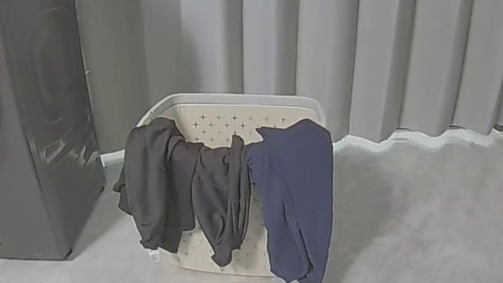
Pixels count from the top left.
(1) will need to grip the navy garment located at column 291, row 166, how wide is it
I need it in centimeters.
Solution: about 12.7cm
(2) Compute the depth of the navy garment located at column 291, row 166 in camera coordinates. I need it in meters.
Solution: about 0.685m
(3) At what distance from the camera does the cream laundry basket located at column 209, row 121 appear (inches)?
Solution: about 38.7in
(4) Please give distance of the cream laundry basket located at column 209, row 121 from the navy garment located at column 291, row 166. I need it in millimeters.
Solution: about 358mm
